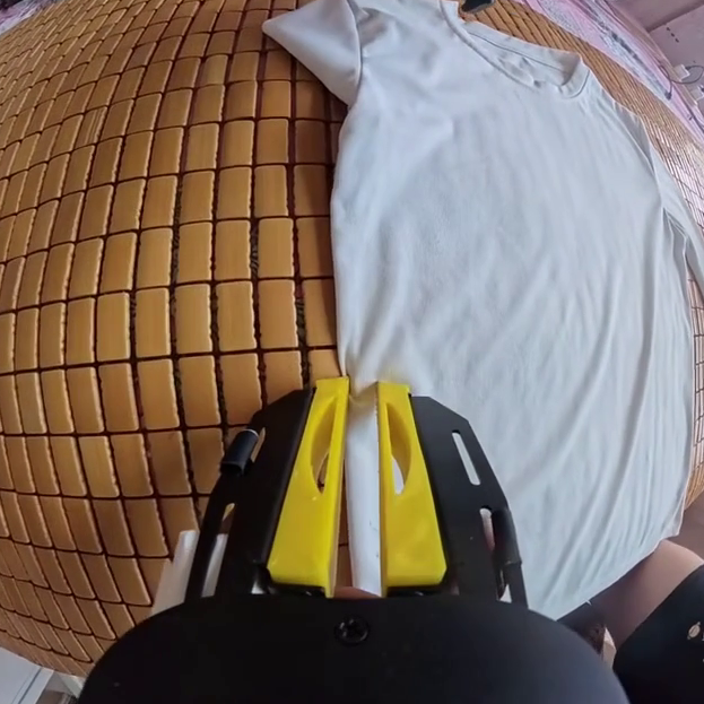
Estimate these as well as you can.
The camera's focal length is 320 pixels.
**How far away does the bamboo mat at pixel (101, 278) sit from the point where this was shot? Give it in millimetres. Number only.**
175

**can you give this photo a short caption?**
gripper holding a shirt's edge

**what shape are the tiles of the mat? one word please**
rectangular

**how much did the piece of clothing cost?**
i can't tell its price from the photo.

